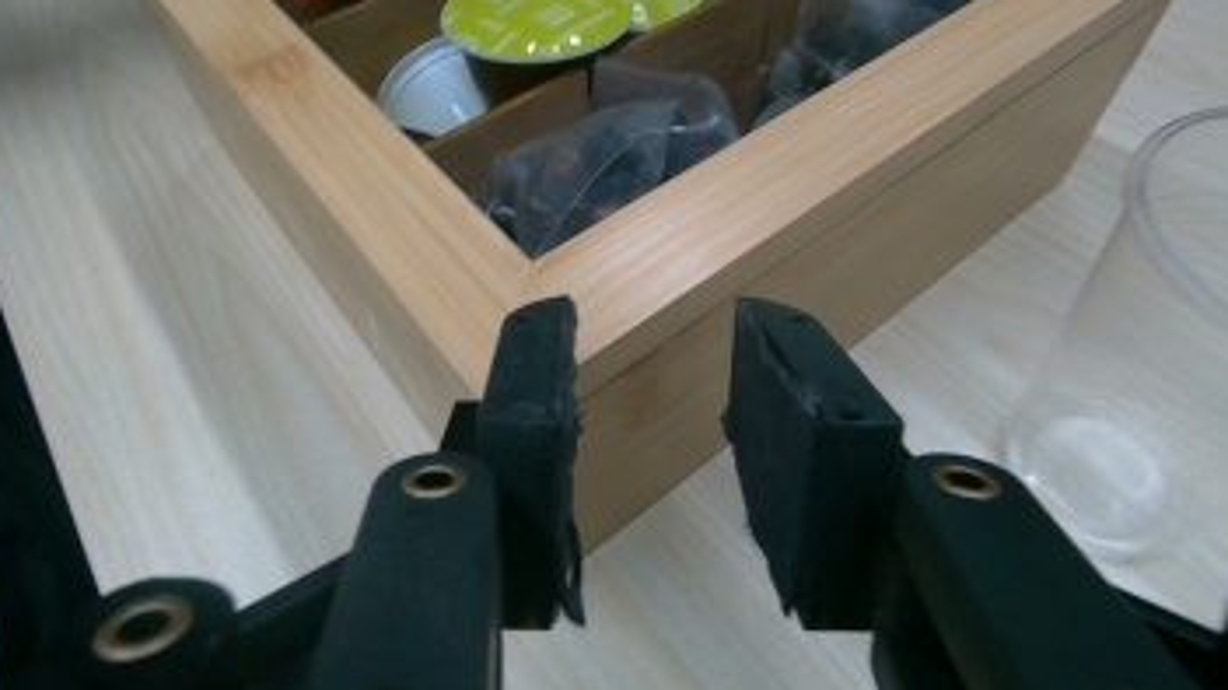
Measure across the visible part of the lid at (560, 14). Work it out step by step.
True span ≈ 5.1 cm
Edges: (442, 14), (627, 14)
Span in the image = 627 − 442 = 185 px
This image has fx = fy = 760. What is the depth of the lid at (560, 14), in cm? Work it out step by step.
Distance from the camera = focal length × true span ÷ span in the image = 760 × 5.1 ÷ 185 = 21.0 cm
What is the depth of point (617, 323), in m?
0.134
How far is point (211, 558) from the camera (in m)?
0.202
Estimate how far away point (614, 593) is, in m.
0.191
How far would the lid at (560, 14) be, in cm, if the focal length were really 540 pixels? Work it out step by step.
Distance from the camera = focal length × true span ÷ span in the image = 540 × 5.1 ÷ 185 = 14.9 cm
